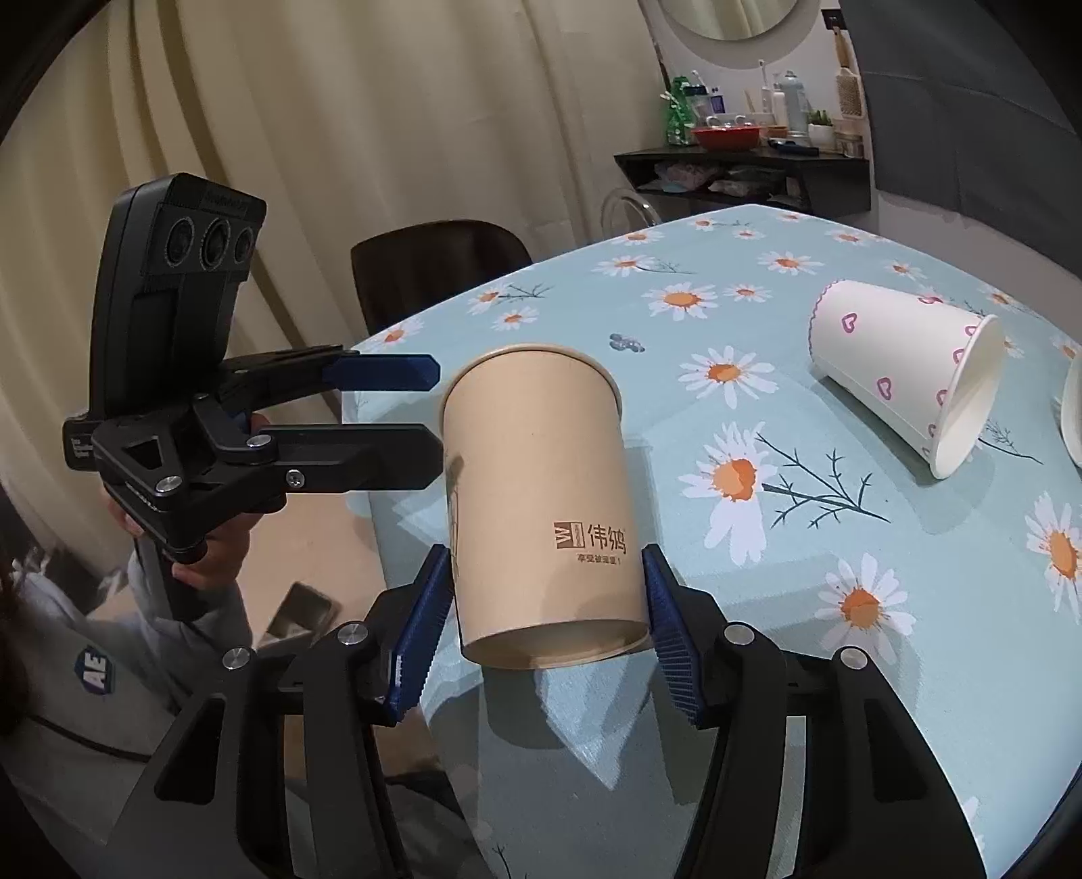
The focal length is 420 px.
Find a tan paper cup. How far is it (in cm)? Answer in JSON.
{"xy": [542, 501], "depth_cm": 10.1}
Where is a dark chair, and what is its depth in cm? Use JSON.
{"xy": [440, 271], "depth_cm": 59.1}
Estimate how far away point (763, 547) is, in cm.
13.0
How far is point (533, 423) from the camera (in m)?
0.114
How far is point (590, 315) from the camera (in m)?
0.295
